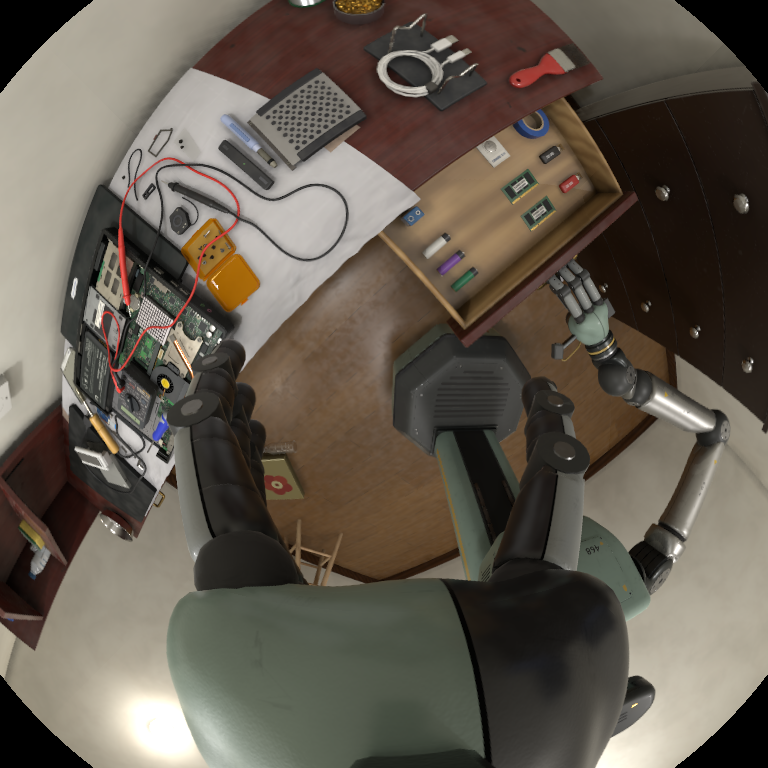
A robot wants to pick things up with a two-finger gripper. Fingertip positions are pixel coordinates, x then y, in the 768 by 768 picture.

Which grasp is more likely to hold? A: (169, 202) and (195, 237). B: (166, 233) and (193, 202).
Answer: A

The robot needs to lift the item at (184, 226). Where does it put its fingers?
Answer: [[172, 197], [190, 244]]

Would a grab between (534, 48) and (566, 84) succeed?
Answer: Yes

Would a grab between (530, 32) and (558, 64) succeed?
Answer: No

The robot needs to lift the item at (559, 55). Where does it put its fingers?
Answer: [[533, 51], [562, 83]]

